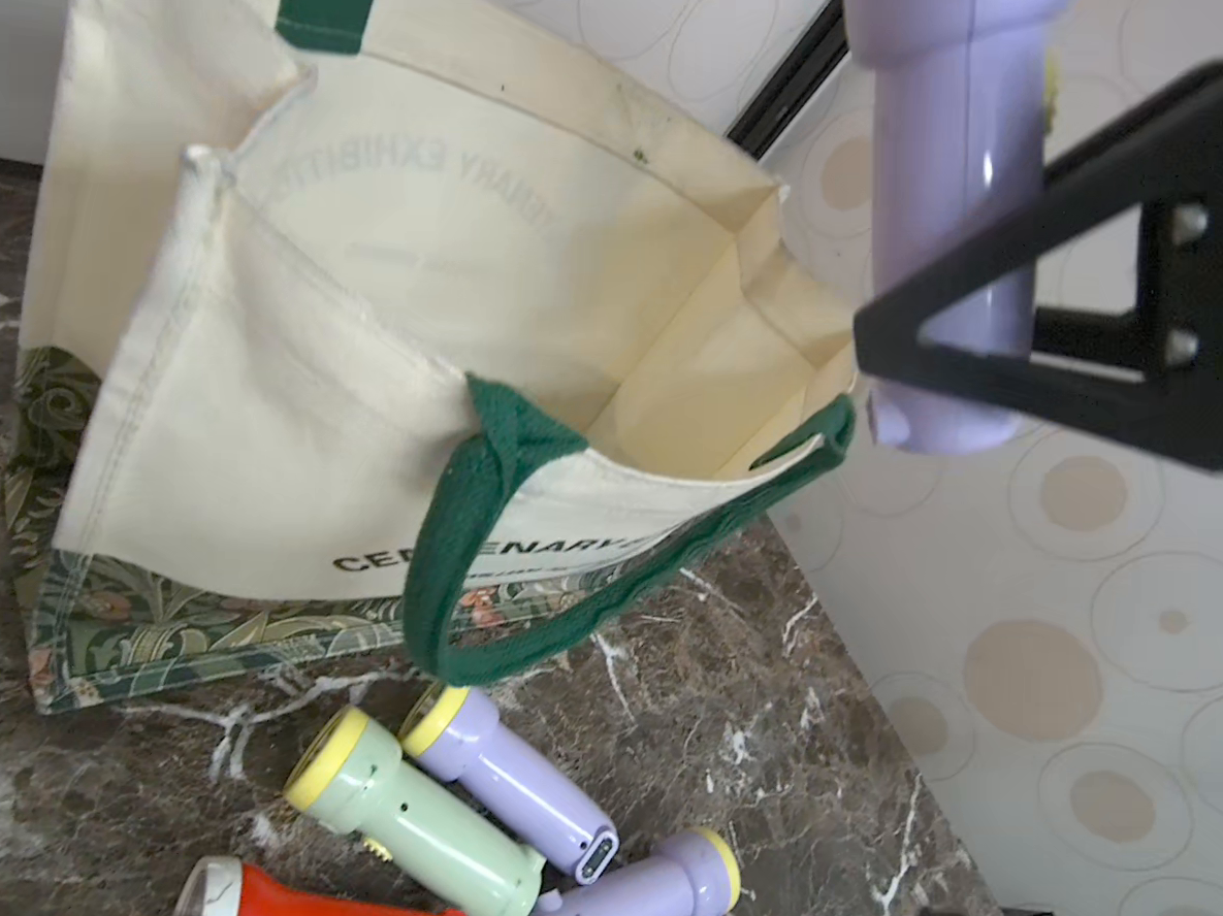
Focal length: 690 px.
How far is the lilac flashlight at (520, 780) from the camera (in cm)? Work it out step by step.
Physical size: about 12.3 cm
Opposite edges: (418, 704), (616, 852)
Size in the image = sqrt((616 - 418)^2 + (852 - 704)^2) = 247 px
Distance = focal length * physical size / size in the image = 690 * 12.3 / 247 = 34.4 cm
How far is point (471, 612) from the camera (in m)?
0.410
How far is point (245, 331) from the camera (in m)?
0.160
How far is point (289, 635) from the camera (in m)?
0.342
